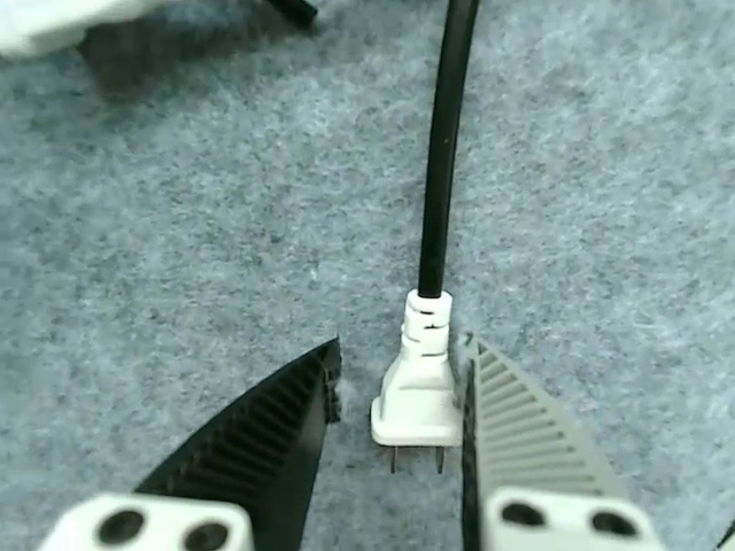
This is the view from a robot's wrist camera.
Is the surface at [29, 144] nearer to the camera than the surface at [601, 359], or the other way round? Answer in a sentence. The surface at [29, 144] is in front.
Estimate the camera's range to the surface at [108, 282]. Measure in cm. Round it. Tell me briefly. Approximately 12 cm.
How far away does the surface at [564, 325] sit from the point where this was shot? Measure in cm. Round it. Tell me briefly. Somewhere near 13 cm.
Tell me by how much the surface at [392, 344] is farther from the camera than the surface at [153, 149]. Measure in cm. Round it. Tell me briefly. 2 cm farther.
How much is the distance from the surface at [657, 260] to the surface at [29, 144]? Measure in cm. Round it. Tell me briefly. Roughly 14 cm.
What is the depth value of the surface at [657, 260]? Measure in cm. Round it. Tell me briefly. Somewhere near 12 cm.
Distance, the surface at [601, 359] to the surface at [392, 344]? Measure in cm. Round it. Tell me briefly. 5 cm or so.
